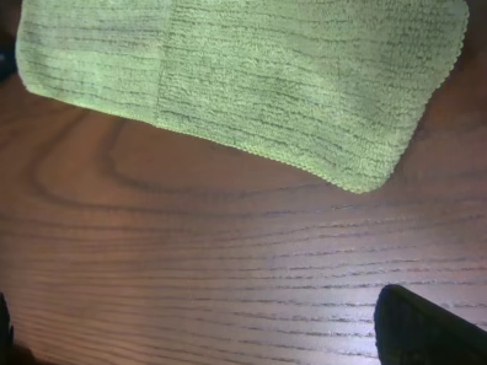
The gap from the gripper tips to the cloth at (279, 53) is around 14.4 centimetres.
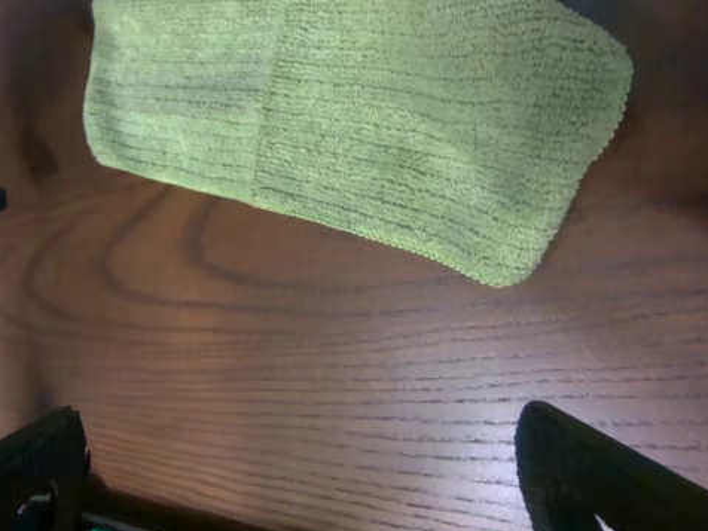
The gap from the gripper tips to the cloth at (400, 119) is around 14.4 centimetres.
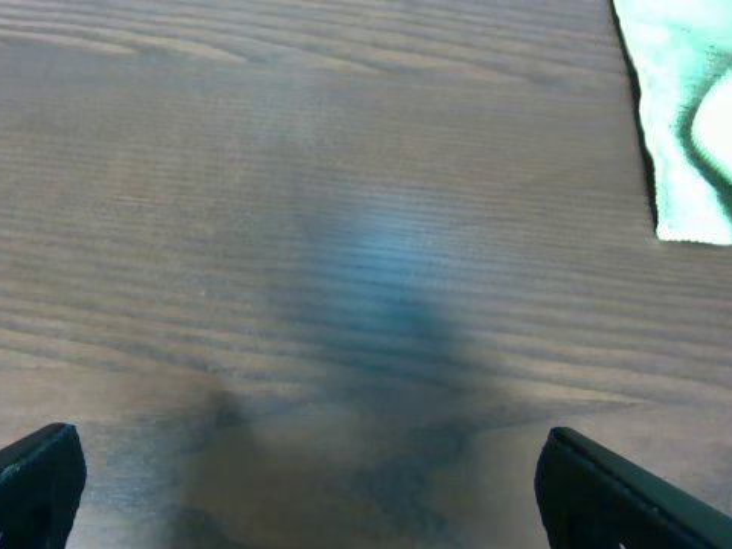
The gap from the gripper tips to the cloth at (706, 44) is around 36.6 centimetres.
